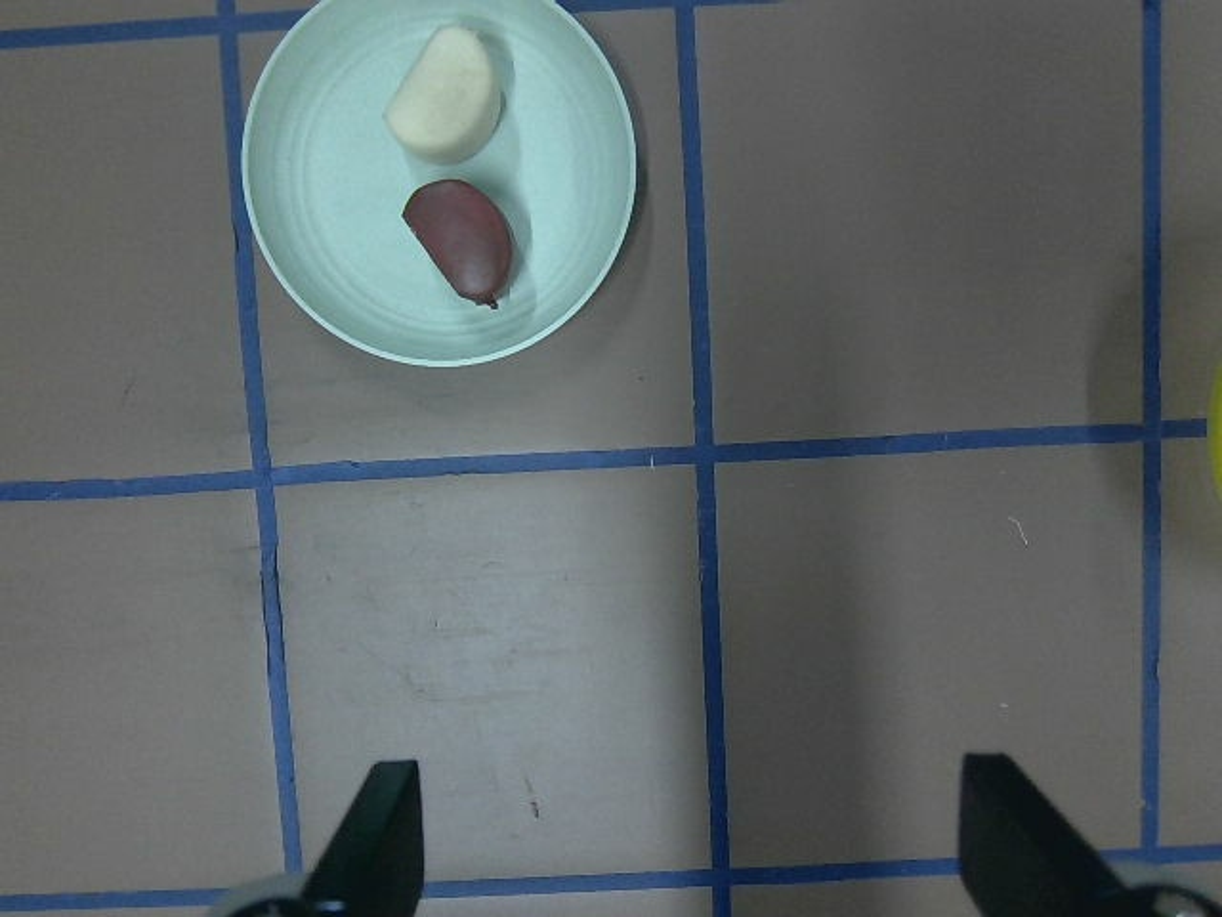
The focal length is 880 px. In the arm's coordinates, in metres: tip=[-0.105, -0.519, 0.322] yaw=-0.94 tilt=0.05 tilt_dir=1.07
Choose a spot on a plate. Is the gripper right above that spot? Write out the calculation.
Plate: at (329, 180)
Going straight down, the gripper lands at: (651, 528)
Offset right in the picture: about -0.170 m
Offset up in the picture: about 0.188 m
Picture right, in the arm's axes = (cos(yaw), sin(yaw)) = (cos(-0.94), sin(-0.94)) = (0.590, -0.808)
Picture up, in the arm's axes = (-sin(yaw), cos(yaw)) = (0.808, 0.590)
Move = offset right * picture right + offset up * picture up = -0.170 * (0.590, -0.808) + 0.188 * (0.808, 0.590) = (0.052, 0.248) m
Goal = tip + move = (-0.105, -0.519) + (0.052, 0.248) = (-0.053, -0.271) m
Distance to move = sqrt(0.052^2 + 0.248^2) = 0.253 m
Lined up (within 0.02 m)? 0.253 >= 0.02, so no
